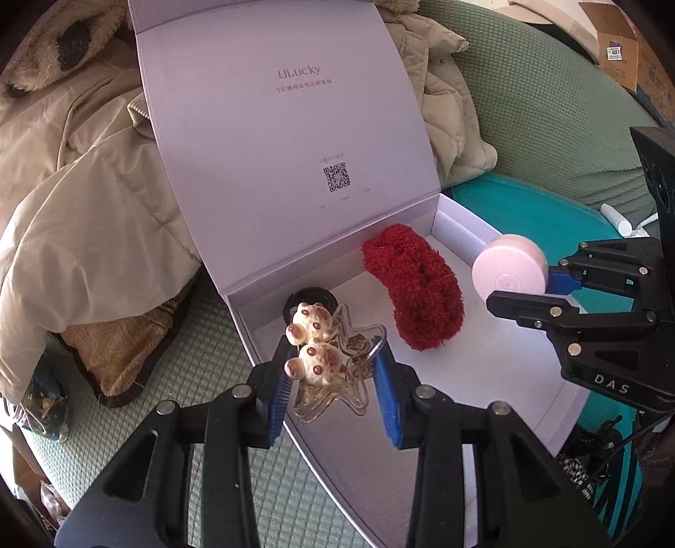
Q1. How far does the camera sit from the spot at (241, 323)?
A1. around 0.173 m

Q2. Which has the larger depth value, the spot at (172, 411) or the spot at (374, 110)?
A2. the spot at (374, 110)

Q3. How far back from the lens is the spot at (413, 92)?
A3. around 0.200 m

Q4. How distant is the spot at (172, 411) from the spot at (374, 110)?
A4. around 0.237 m

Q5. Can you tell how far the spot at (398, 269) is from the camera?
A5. around 0.171 m

